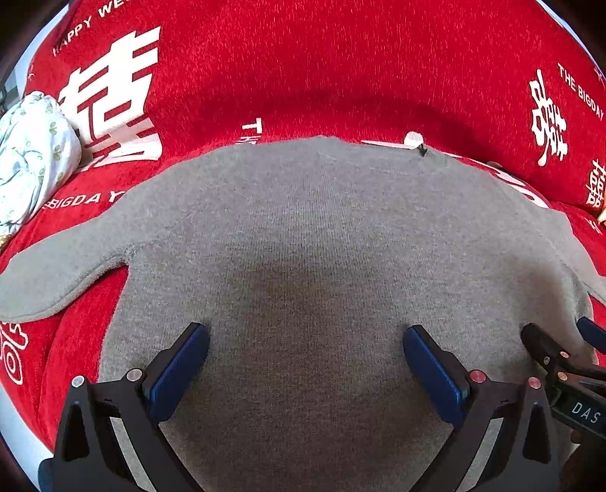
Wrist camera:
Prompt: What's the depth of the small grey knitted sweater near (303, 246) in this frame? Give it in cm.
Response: about 14.4 centimetres

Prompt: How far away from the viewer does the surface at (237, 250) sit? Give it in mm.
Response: about 141 millimetres

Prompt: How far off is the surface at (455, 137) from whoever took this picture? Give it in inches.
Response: about 10.9 inches

